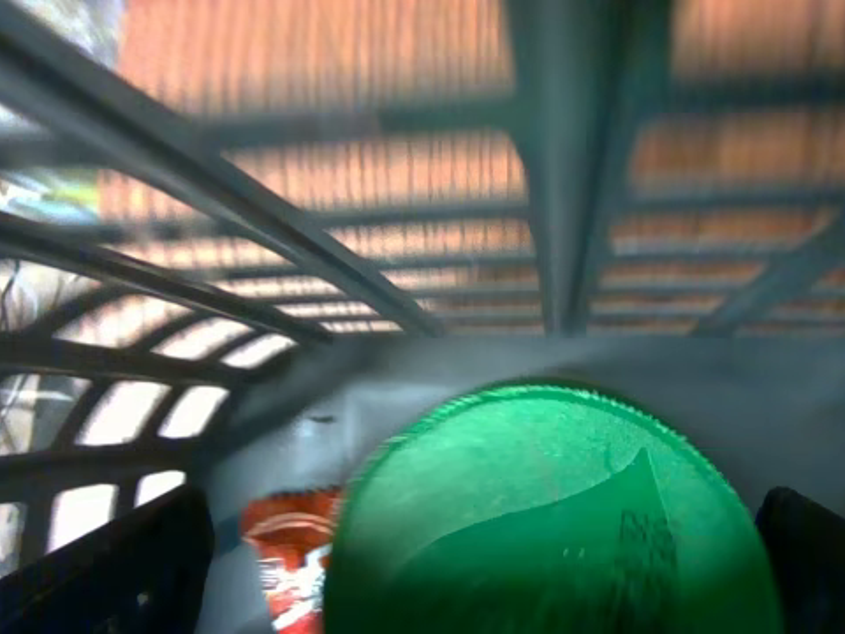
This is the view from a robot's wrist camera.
What's the left-right, up-down, front-back correction to get the jaws on the red snack wrapper in cm? Answer: 5.0 cm left, 4.4 cm down and 4.2 cm forward in the hand's frame.
